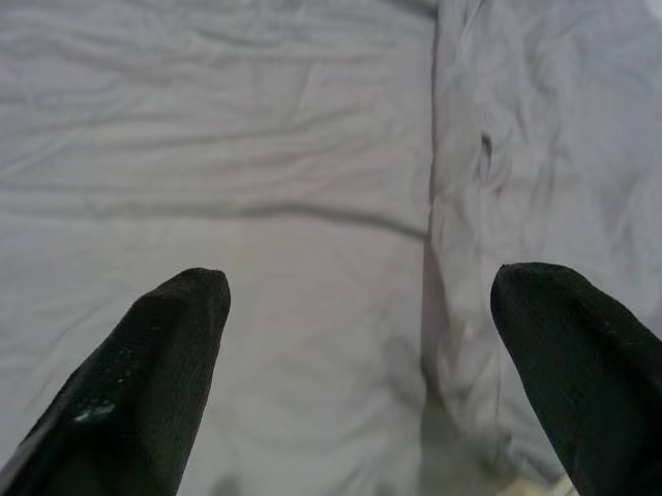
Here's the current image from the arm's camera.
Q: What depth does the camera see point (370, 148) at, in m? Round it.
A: It's roughly 0.32 metres from the lens.
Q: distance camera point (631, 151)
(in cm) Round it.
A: Depth: 29 centimetres.
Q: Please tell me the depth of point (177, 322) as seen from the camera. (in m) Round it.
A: Around 0.07 metres.
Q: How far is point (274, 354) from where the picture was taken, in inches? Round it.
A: I'd estimate 9 inches.
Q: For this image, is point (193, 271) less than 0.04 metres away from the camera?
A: nope
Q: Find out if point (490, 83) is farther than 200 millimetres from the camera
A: yep
